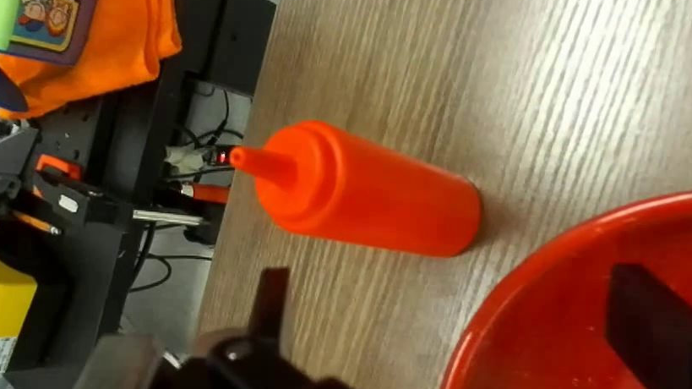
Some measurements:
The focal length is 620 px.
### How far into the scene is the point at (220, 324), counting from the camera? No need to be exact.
33 cm

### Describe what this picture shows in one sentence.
A red-orange squeeze bottle lies on a wood-grain table beside a red bowl with a dark object in it, with a blurry gripper at the bottom and black equipment, cables and an orange cloth off to the left.

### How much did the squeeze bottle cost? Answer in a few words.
Can't tell from the photo.

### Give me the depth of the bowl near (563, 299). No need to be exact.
19 cm

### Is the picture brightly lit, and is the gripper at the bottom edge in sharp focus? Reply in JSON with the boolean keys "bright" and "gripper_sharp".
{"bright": true, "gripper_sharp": false}

